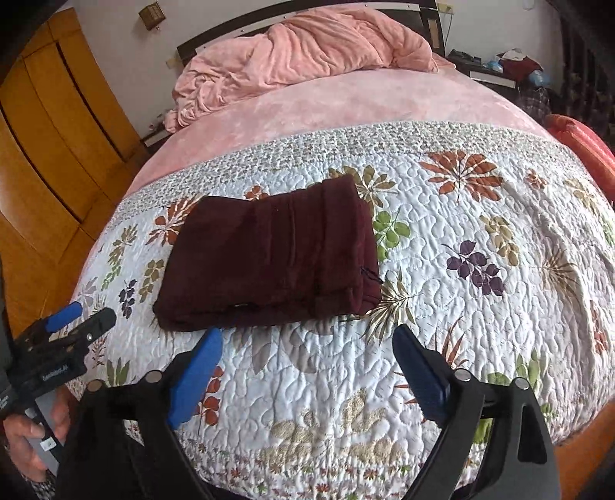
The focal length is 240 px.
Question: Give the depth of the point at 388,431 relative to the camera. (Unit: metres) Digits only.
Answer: 0.182

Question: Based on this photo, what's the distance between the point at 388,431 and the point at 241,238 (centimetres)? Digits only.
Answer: 28.2

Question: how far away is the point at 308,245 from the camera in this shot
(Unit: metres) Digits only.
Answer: 0.253

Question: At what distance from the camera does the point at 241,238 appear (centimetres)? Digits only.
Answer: 29.2

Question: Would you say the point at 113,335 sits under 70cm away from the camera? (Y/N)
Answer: Y

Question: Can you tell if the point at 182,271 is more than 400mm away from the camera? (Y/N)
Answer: N

